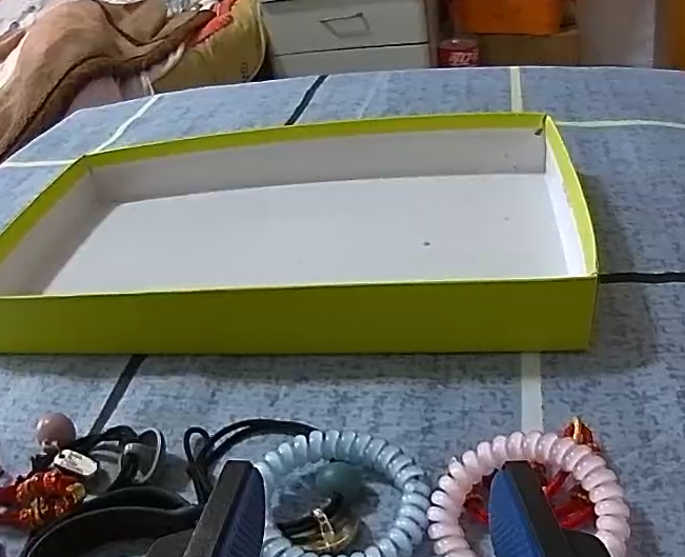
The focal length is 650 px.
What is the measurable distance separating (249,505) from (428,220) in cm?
21.8

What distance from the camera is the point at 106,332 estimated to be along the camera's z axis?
0.248 m

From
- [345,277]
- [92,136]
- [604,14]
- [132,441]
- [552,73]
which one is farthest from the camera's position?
[604,14]

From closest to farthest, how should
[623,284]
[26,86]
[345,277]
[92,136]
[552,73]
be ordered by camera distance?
[623,284] → [345,277] → [552,73] → [92,136] → [26,86]

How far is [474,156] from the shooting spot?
33.4cm

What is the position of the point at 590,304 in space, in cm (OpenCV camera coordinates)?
(8.4, 0.8, 20.9)

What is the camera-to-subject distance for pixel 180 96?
542 mm

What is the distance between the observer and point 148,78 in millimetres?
1104

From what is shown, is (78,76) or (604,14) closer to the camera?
(78,76)

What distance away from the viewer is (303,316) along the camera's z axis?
0.228 m

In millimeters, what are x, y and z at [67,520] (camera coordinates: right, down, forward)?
(-84, 72, 174)

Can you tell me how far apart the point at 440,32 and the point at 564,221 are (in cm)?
142.3

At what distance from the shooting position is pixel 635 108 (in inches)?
15.33

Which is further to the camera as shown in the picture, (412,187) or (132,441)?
(412,187)

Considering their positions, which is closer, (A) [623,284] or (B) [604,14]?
(A) [623,284]

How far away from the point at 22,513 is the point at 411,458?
0.127 metres

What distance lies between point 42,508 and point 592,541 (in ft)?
0.543

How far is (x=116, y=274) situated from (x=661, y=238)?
261 millimetres

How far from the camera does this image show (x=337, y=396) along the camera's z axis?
22.2 cm

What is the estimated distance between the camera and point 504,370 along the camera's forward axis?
8.65 inches

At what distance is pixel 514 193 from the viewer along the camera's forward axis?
316 millimetres

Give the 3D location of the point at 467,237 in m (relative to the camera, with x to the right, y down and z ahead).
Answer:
(0.056, -0.019, 0.288)

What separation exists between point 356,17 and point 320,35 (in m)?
0.096
